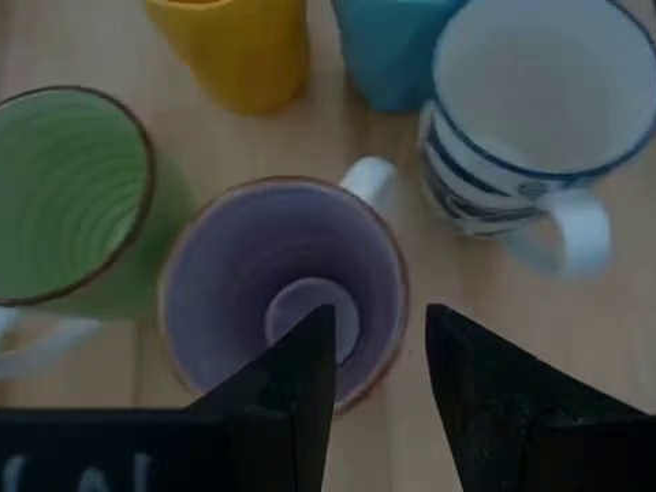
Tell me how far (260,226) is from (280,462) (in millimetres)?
130

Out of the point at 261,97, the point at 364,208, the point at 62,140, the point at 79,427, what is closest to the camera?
the point at 79,427

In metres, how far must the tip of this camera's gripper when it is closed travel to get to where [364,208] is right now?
0.056

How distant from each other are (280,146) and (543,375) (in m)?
0.235

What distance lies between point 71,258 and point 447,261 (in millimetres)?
196

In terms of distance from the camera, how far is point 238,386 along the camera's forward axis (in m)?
0.066

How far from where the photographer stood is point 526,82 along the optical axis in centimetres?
16.1

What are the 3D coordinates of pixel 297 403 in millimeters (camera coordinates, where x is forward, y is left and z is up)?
(62, 4, -22)

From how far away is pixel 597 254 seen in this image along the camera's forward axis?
0.153 m

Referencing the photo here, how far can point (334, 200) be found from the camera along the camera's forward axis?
159mm

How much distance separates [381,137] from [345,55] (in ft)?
0.172

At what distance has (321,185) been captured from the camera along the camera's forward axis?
0.518 ft

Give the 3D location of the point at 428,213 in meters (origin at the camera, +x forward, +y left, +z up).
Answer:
(0.259, -0.059, 0.019)

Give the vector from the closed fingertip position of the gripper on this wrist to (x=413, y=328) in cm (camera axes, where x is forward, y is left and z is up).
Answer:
(13.2, -3.2, -2.5)

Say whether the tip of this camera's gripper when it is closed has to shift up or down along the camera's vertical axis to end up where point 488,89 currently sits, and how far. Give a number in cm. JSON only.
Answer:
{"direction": "up", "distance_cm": 7.8}

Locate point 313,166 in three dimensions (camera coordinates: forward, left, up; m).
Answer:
(0.274, 0.009, 0.049)

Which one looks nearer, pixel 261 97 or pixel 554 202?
pixel 554 202

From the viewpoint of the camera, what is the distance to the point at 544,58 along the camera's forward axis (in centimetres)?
16.5

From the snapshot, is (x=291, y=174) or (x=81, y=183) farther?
(x=291, y=174)

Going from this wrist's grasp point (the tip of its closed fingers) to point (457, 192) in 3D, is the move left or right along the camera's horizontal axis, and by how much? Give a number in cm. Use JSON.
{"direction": "right", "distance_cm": 4.0}

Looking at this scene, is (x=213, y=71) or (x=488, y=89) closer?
(x=488, y=89)

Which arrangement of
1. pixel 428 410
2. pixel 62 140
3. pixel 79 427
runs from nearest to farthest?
pixel 79 427, pixel 62 140, pixel 428 410

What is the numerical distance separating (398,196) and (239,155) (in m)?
0.102

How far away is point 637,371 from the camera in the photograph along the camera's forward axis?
22.4 cm

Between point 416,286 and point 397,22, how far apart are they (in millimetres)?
134

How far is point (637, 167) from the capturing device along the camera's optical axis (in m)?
0.256

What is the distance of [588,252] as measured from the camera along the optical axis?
152mm
